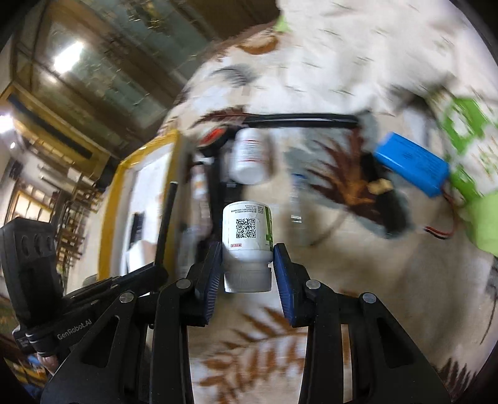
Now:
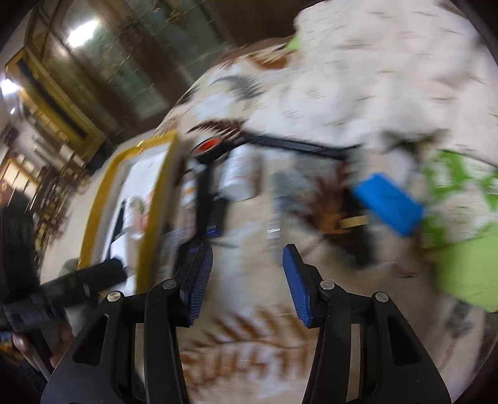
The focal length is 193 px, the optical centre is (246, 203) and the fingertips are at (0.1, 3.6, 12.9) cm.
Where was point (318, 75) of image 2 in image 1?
[312, 46]
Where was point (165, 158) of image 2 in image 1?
[171, 157]
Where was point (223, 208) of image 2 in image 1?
[238, 196]
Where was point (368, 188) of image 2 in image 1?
[386, 151]
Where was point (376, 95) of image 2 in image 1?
[374, 56]
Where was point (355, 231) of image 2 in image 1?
[380, 199]
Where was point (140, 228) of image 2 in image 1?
[155, 232]
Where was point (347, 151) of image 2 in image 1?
[357, 116]
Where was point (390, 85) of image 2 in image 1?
[386, 43]
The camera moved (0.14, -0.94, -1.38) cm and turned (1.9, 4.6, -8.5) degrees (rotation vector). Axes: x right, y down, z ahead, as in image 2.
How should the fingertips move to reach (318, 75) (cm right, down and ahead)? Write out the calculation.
Same point in image 1: (312, 46)
Lens distortion: too large to triangulate
Depth: about 19.0 cm
Right of the camera: about 9.0 cm
Down from the camera: about -16.1 cm
From the fingertips = (right, down, depth) - fingertips = (9.0, -16.1, 19.0) - (0.1, 3.6, 12.9) = (8.9, -19.7, 6.1) cm
Is that point where the fingertips would close? no
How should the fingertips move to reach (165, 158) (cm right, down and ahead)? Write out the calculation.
Same point in image 1: (171, 157)
Lens distortion: small
Corrected for the turn = (171, 157) rotated by (-1.9, -4.6, 8.5) degrees = (161, 150)
Parallax in y = 150 - 158 = -8 px, too small to triangulate
Depth: about 26.8 cm
Right of the camera: about -12.4 cm
Down from the camera: about -6.7 cm
From the fingertips = (right, down, depth) - fingertips = (-12.4, -6.7, 26.8) - (0.1, 3.6, 12.9) = (-12.5, -10.3, 13.9) cm
Is that point where the fingertips would close? no
